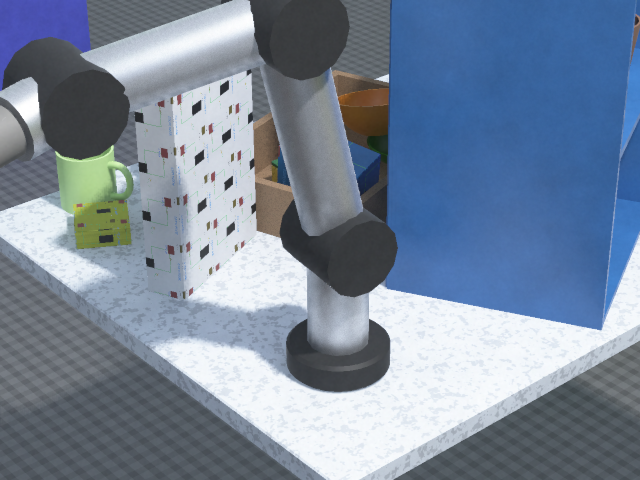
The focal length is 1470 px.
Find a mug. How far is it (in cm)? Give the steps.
Pixel: (91, 180)
Edges: (59, 183), (131, 175)
Apparent size = sqrt((131 - 59)**2 + (183 - 175)**2) = 72 px
True size ~ 10.2 cm
Depth = focal length * true size / apparent size = 1470 * 10.2 / 72 = 208.2 cm
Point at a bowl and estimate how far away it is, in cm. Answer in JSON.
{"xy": [366, 116], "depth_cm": 211.3}
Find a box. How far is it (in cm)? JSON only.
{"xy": [196, 182], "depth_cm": 180.2}
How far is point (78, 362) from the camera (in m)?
3.140
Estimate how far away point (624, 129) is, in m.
1.721
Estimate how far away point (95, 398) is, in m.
3.025
